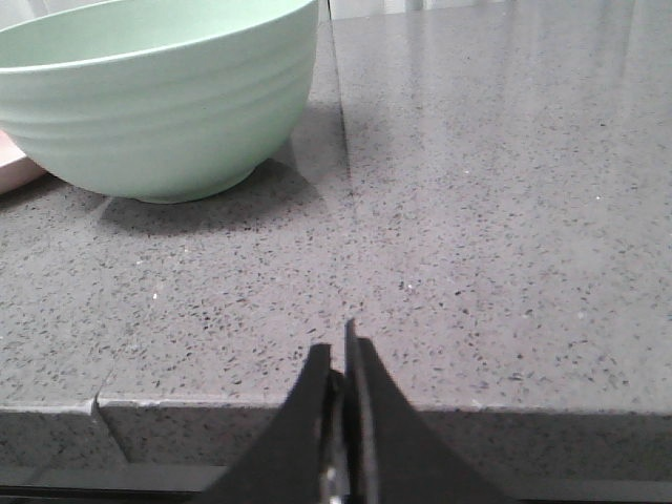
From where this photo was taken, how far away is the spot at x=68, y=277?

The depth is 25.7cm.

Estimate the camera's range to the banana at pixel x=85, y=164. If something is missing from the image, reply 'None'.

None

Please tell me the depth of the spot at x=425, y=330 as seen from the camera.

The spot at x=425, y=330 sits about 19.7cm away.

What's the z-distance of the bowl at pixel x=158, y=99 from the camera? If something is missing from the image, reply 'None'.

Around 22.7cm.

